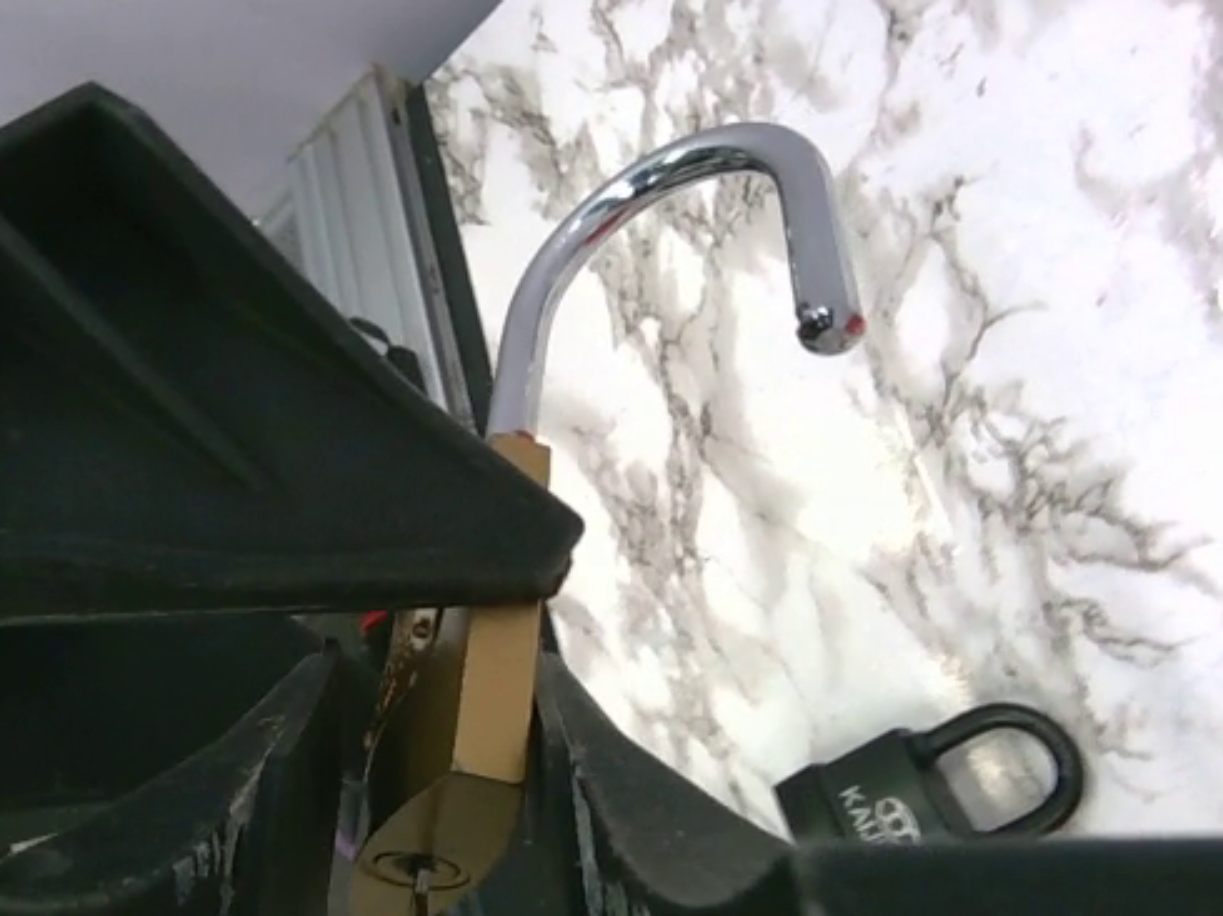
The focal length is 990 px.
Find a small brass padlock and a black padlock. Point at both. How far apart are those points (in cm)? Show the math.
Small brass padlock: pixel (448, 762), depth ≈ 10.9 cm
Black padlock: pixel (886, 792), depth ≈ 30.7 cm
Difference in the image plane ≈ 14.3 cm
Depth difference = 30.7 − 10.9 = 19.8 cm
Total distance = √(difference in the image plane² + depth difference²) = √(14.3² + 19.8²) = 24.4 cm
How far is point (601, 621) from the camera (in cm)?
42.7
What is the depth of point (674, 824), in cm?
8.0
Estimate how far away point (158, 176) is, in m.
0.12
